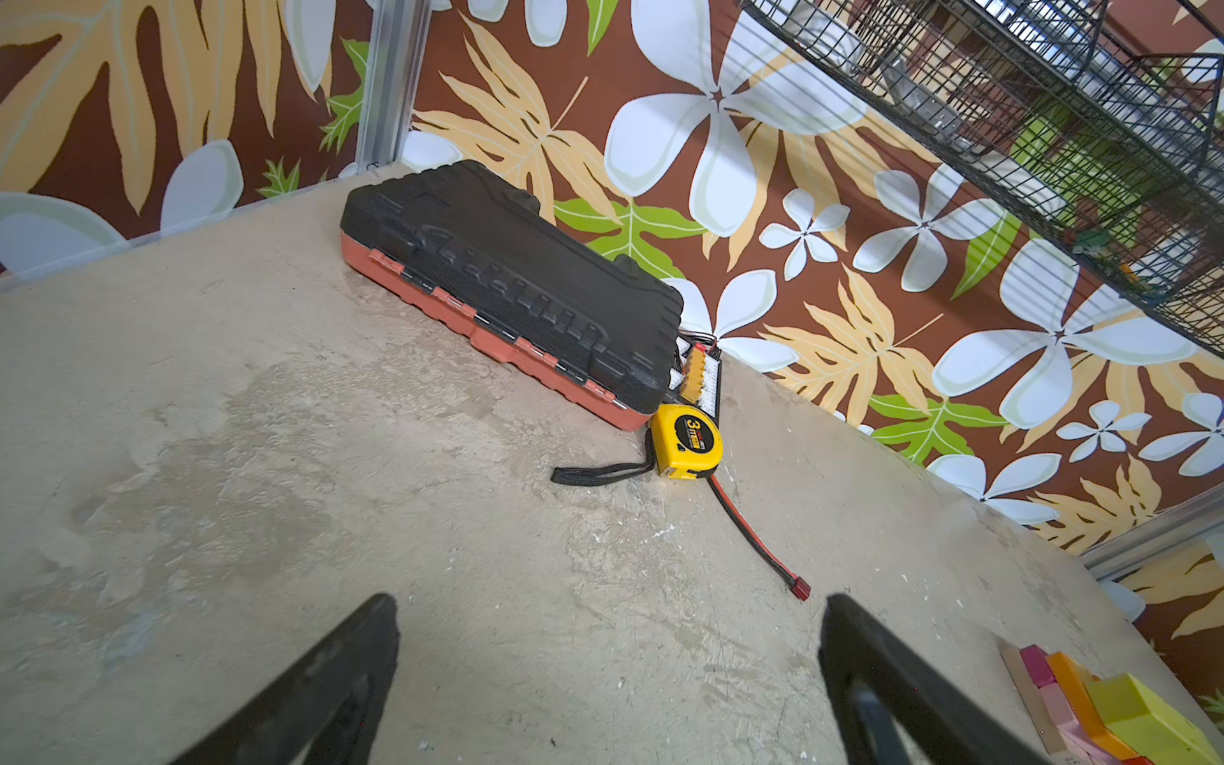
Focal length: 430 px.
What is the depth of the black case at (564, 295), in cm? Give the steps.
Physical size ≈ 25.8 cm
Opposite edges: (380, 183), (673, 362)
Size in pixels = sqrt((673 - 380)^2 + (362 - 183)^2) = 343 px
Distance from the camera = focal length * physical size / size in pixels = 430 * 25.8 / 343 = 32.3 cm
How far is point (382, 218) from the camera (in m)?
0.299
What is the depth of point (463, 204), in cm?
36.5
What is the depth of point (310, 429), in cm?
22.9
